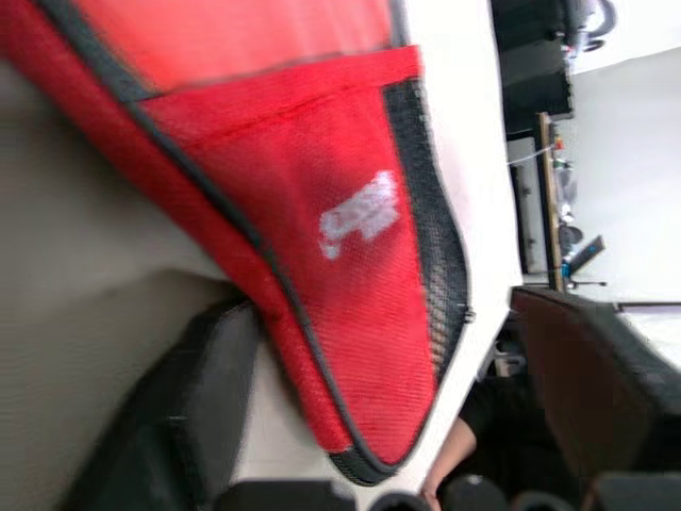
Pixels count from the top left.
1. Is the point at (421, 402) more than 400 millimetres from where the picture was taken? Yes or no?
No.
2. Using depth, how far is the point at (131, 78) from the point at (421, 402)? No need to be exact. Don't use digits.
One hundred thirty-eight millimetres.
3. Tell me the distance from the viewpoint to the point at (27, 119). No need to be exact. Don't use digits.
Sixty-seven millimetres.
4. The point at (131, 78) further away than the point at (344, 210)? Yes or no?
No.
